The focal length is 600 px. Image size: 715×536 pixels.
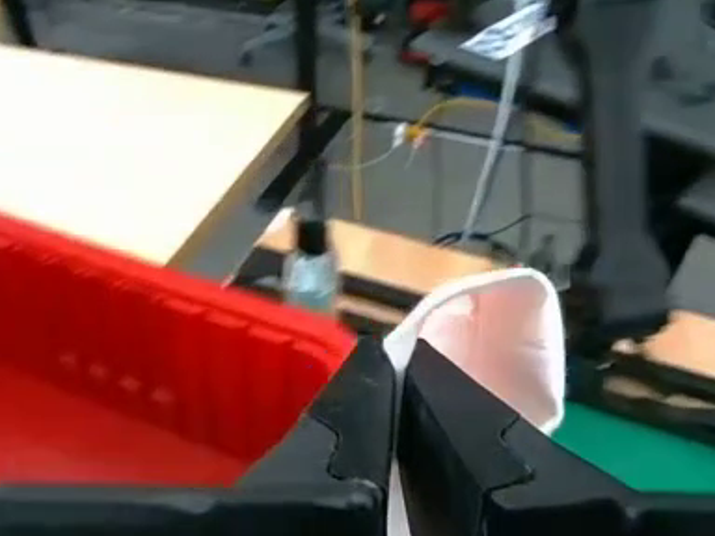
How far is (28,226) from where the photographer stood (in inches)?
17.19

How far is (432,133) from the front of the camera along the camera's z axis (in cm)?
261.2

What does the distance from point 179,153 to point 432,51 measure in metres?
0.429

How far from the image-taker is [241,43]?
10.567ft

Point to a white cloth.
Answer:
[490,341]

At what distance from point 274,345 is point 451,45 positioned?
2.338 ft

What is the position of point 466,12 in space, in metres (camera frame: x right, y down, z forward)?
(0.165, -0.392, 0.929)

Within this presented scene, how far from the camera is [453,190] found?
2342 millimetres

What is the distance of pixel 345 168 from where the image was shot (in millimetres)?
2437

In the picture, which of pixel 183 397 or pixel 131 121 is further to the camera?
pixel 131 121

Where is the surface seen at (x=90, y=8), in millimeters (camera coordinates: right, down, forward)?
(-1636, -1588, 3548)

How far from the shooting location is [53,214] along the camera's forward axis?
0.759m

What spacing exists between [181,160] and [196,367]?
48.1cm

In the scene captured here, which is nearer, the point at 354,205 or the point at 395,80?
the point at 354,205

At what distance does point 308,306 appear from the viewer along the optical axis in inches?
20.64

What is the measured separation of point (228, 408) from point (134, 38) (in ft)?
10.878

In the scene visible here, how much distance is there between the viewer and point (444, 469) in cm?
7.2

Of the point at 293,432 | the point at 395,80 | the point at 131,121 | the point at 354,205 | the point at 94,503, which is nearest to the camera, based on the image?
the point at 94,503
